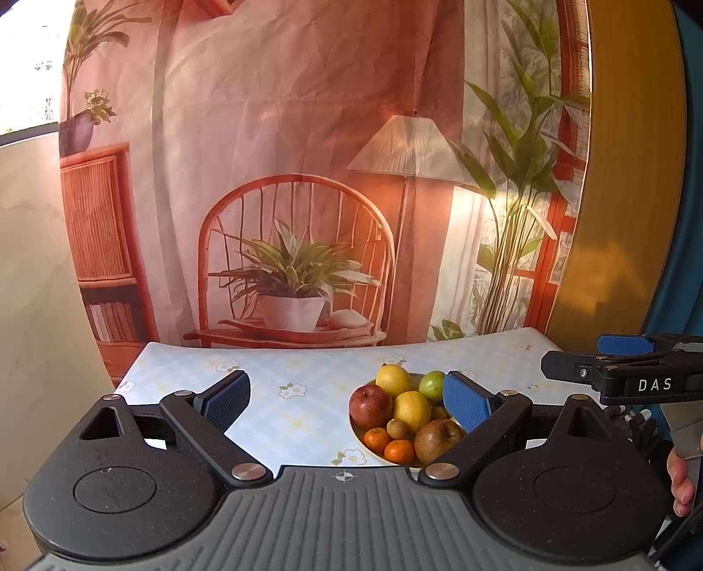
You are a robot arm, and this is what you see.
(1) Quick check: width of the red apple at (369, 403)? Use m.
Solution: 0.058m
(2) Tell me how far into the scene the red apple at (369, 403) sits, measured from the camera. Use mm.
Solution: 419mm
